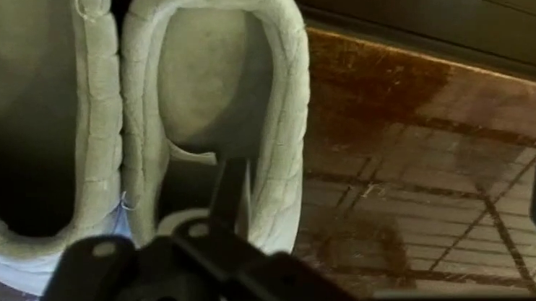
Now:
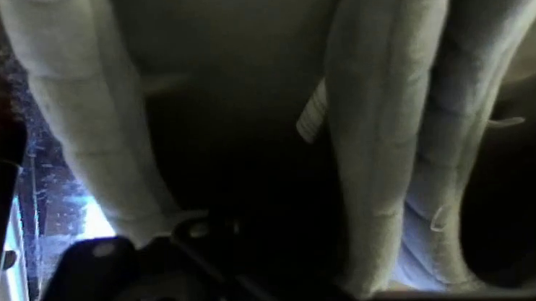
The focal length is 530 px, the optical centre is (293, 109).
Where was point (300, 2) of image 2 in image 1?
[34, 70]
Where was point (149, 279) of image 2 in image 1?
on the gripper
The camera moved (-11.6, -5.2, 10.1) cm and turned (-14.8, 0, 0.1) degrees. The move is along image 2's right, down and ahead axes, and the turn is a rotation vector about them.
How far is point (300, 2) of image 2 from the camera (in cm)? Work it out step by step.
Match in image 1: (34, 70)
Lens distortion: small
Without the rotation = (34, 70) rotated by (14.8, 0, -0.1) degrees = (20, -73)
Disparity in x = 20 − 300 = -280 px
Pixels from centre = 20 − 293 = -273 px
Depth = (focal length × move right − pixels from centre × move ahead) / disparity = (530 × (-11.6) − (-273) × 10.1) / (-280) = (-6148 − (-2757.3)) / (-280) = -3390.7 / (-280) = 12.1 cm
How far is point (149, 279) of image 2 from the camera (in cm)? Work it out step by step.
Match in image 1: it moves with the camera, so can't triangulate
Estimated depth ≈ 11.0 cm
